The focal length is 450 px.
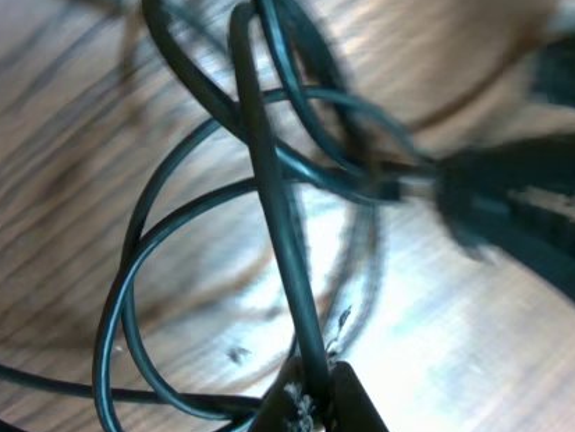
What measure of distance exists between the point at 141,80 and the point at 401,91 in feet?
0.309

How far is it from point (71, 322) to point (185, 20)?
110 mm

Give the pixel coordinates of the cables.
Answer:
(262, 179)

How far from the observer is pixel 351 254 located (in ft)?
0.619

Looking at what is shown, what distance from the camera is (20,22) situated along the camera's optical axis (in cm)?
13.4

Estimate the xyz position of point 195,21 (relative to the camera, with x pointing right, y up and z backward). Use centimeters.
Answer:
(-2.9, 6.1, -14.6)

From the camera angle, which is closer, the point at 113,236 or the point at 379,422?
the point at 379,422

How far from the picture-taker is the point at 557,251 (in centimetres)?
9.1

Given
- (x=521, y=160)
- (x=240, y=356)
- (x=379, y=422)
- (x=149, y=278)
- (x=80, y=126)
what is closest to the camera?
(x=379, y=422)

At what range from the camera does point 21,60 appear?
137 mm

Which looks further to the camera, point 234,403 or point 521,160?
point 234,403

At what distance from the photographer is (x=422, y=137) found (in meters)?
0.182

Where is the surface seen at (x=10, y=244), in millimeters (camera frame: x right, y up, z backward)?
(-88, -9, -151)

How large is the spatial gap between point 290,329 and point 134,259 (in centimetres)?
7.3

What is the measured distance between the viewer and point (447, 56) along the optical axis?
174mm

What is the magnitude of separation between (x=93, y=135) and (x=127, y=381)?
0.093 meters

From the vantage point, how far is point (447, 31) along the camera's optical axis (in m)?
0.171

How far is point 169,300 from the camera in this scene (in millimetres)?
172

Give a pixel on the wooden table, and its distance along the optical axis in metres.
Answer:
[6,152], 0.143 metres
